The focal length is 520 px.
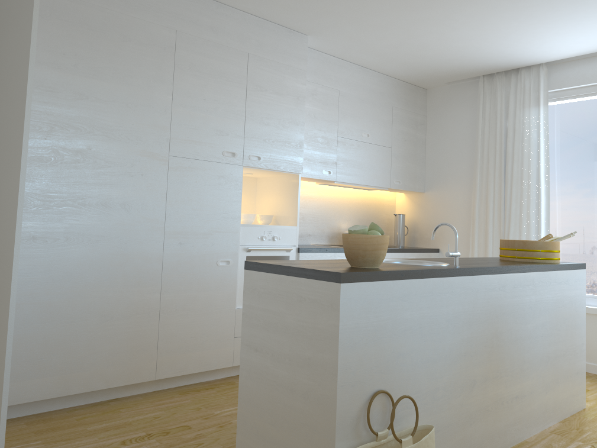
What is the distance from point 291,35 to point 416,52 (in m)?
1.18

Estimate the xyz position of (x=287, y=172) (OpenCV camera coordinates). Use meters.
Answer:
(-0.09, -0.41, 4.16)

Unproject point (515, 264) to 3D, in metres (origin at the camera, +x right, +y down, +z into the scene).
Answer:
(1.26, 0.23, 3.06)

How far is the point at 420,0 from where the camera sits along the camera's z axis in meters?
3.52

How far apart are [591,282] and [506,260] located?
163 cm

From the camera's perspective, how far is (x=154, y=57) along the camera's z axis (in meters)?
3.35

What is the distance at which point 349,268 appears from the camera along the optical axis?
84.7 inches

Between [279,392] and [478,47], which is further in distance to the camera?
[478,47]

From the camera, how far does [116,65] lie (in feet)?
10.4

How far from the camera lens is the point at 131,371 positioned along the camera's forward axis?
3.32 m

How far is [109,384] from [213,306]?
82 centimetres

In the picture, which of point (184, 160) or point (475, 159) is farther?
point (475, 159)

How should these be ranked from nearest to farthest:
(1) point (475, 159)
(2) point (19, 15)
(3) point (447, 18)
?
(2) point (19, 15), (3) point (447, 18), (1) point (475, 159)

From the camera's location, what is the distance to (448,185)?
5.52 metres

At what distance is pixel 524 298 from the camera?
2948 millimetres

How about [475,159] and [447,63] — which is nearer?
[447,63]

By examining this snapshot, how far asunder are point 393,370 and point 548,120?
367cm

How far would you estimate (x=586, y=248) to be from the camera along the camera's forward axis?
15.1 feet

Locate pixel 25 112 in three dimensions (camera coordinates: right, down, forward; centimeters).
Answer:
(-104, -43, 198)

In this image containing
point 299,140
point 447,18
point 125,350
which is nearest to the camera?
point 125,350

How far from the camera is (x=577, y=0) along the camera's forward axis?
11.2 ft

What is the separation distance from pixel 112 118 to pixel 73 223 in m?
0.68

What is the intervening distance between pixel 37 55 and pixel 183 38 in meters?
0.96
